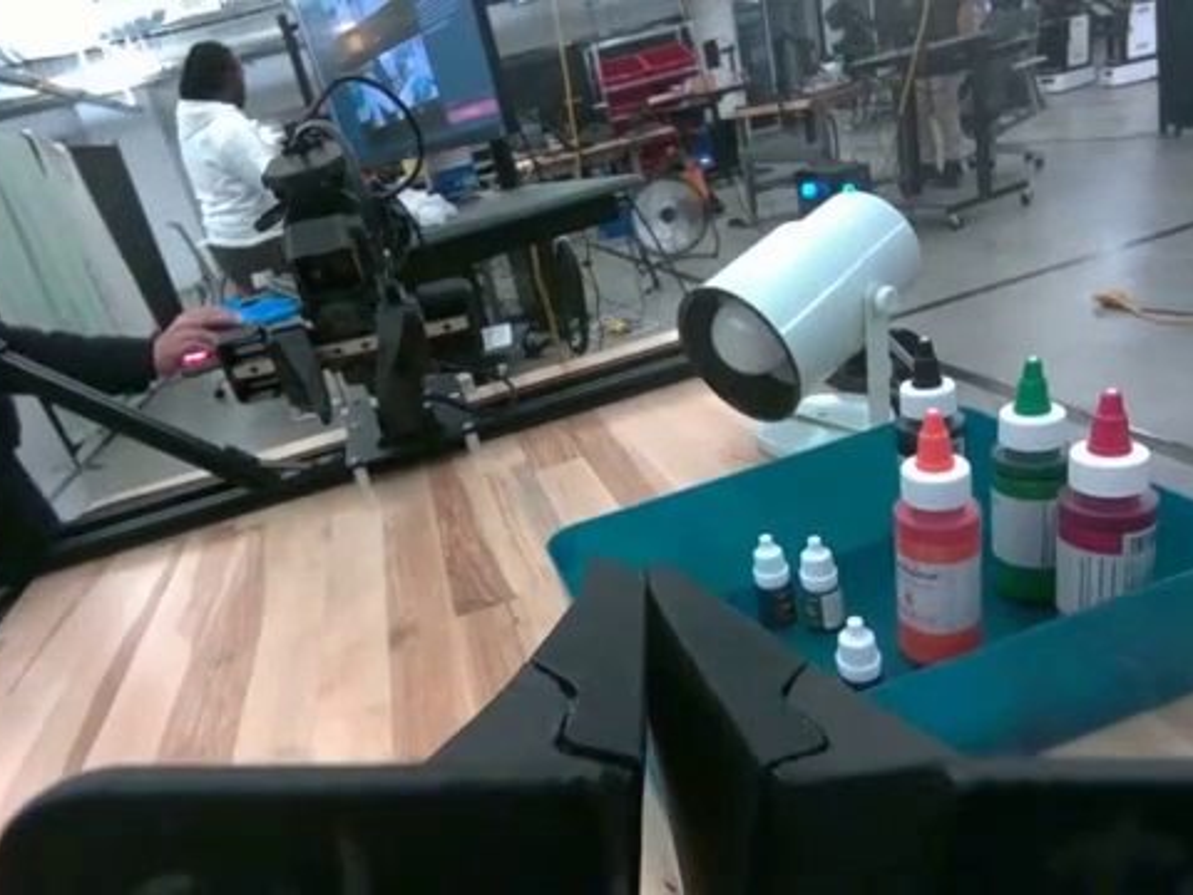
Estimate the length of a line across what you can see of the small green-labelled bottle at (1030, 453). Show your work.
Actual span: about 11.4 cm
Endpoints: (1015, 596), (1040, 362)
Span in the image = sqrt((1040 - 1015)^2 + (596 - 362)^2) = 235 px
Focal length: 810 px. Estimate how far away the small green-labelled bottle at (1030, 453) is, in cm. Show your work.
Distance = focal length * actual span / span in the image = 810 * 11.4 / 235 = 39.3 cm
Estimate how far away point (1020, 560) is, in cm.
38.5
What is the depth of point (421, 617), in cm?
51.7
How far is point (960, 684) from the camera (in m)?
0.298
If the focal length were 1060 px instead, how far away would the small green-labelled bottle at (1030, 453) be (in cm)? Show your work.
Distance = focal length * actual span / span in the image = 1060 * 11.4 / 235 = 51.4 cm
